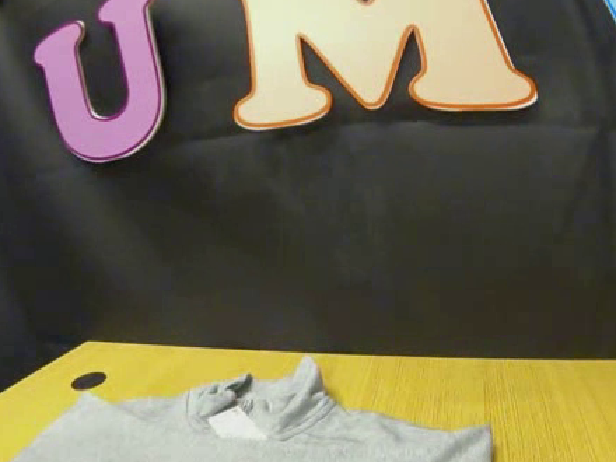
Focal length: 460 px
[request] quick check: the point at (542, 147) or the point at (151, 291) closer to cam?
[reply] the point at (542, 147)
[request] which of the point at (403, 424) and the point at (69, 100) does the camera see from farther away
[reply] the point at (69, 100)
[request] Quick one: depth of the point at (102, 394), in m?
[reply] 0.536 m
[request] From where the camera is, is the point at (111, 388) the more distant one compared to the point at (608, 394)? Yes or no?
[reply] yes
